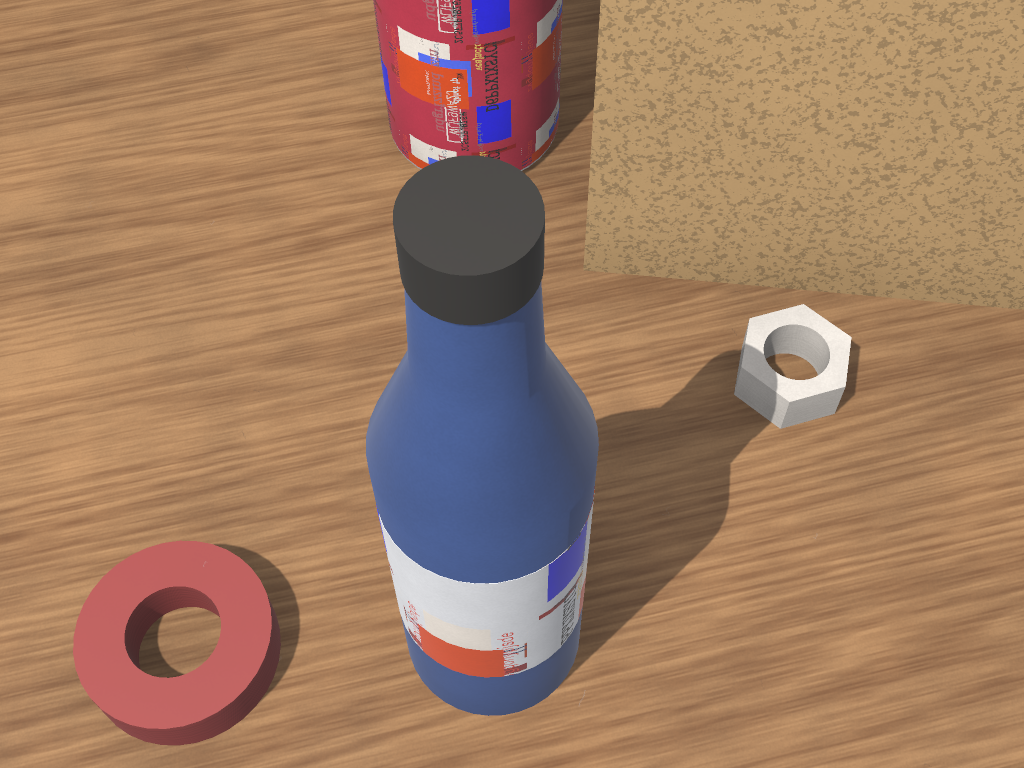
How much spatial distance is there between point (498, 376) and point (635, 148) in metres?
0.21

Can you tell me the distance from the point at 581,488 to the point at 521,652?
8.5cm

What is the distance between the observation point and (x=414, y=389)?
0.30m

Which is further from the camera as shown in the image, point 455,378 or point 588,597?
point 588,597

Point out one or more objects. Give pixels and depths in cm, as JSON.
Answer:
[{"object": "nut", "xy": [801, 342], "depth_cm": 50.5}]

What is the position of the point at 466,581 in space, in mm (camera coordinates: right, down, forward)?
(-12, 51, 342)

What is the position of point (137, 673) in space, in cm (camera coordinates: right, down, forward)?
(-12.3, 9.5, 42.9)

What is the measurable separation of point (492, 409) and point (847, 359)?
9.21 inches

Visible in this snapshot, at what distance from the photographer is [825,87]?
433mm

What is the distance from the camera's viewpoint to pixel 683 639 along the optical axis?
454mm

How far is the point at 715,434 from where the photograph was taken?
0.49 meters

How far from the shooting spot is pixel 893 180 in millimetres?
467

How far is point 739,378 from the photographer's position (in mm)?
493

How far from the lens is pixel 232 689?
0.43 metres

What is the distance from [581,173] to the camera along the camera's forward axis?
56.1 centimetres

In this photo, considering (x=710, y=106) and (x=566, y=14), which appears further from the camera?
(x=566, y=14)

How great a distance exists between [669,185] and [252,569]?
20.4 centimetres
